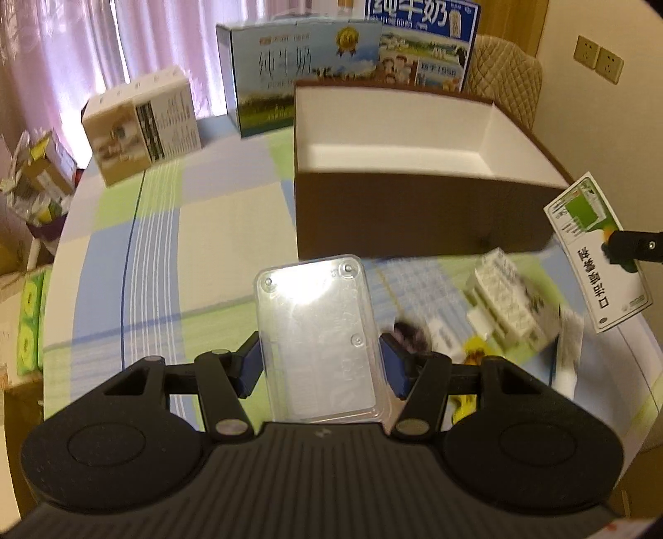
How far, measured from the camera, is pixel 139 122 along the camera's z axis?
378mm

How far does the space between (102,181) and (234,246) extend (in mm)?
319

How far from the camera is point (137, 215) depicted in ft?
1.255

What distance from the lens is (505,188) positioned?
26.8 centimetres

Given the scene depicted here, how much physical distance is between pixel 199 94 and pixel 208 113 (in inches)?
4.43

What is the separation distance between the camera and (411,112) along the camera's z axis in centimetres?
44.5

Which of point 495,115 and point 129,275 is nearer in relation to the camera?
point 129,275

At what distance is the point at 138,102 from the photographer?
1.167 ft

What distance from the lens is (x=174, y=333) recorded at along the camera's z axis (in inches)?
11.11

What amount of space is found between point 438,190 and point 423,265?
0.104 m

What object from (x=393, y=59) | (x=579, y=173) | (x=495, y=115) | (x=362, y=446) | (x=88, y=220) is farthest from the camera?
(x=579, y=173)

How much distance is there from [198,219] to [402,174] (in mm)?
265

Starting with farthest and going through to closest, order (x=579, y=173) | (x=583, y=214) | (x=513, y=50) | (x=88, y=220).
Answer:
(x=579, y=173)
(x=513, y=50)
(x=88, y=220)
(x=583, y=214)

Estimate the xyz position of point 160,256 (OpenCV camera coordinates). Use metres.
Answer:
(-0.199, -0.009, 0.340)

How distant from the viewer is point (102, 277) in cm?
31.6

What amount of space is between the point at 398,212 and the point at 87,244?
16.21 inches

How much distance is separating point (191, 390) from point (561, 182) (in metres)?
0.440

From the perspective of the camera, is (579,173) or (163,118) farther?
(579,173)

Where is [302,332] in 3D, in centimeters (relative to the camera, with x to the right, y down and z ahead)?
(-0.9, 3.0, 13.4)

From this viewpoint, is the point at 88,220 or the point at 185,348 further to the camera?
the point at 88,220

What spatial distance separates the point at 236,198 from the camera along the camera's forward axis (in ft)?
1.325

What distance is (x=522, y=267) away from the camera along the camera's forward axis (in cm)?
34.7

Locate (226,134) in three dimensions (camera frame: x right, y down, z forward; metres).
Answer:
(-0.179, -0.240, 0.515)
